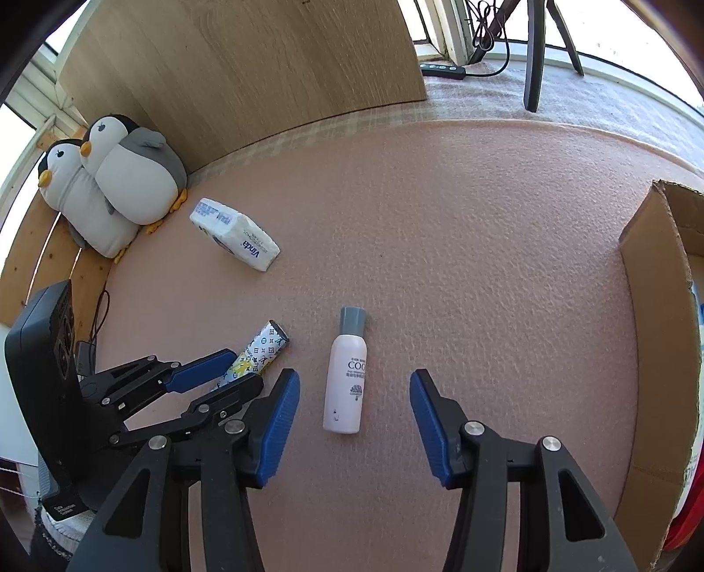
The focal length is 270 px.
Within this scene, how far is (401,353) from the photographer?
0.498ft

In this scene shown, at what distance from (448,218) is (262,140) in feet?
0.934

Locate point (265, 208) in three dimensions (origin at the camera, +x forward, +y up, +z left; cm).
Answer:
(24.0, 9.3, 8.5)

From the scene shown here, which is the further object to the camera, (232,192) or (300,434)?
(232,192)

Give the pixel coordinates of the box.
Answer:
(651, 282)

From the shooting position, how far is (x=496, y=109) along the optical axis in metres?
0.187

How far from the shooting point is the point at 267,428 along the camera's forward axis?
7.5 centimetres

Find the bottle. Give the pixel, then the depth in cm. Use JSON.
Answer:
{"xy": [346, 374], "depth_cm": 14.1}

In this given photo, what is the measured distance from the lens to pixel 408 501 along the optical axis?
0.398 feet

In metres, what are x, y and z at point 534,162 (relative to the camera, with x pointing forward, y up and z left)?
(0.156, 0.112, -0.142)

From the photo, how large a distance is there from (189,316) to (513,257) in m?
0.277

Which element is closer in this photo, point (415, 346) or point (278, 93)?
point (415, 346)

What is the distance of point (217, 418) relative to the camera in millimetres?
133

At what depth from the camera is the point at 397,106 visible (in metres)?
0.233

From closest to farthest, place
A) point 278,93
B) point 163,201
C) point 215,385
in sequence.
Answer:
point 215,385 < point 278,93 < point 163,201

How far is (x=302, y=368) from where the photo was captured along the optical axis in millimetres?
171

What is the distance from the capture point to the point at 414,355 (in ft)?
0.488

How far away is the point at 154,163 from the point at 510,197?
0.418 metres

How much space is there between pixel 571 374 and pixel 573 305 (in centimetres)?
4.1
